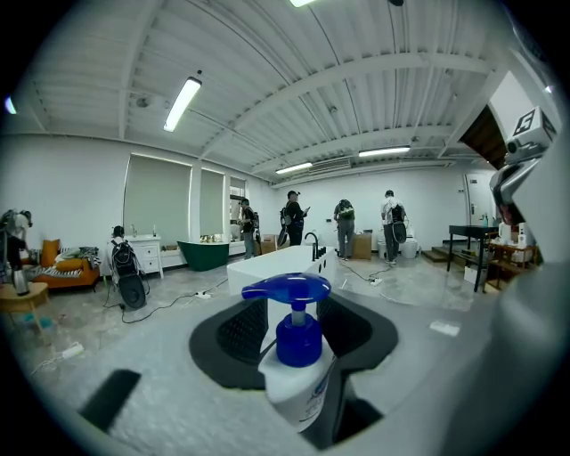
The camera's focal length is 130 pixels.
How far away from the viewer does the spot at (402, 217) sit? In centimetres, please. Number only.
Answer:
243.9
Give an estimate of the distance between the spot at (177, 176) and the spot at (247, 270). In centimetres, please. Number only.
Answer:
329.9
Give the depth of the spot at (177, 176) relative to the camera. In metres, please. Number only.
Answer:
2.709
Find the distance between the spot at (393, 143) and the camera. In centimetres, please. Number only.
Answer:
261.2
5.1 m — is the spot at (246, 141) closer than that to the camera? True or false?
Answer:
true
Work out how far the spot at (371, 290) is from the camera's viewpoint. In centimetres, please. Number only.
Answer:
164.4
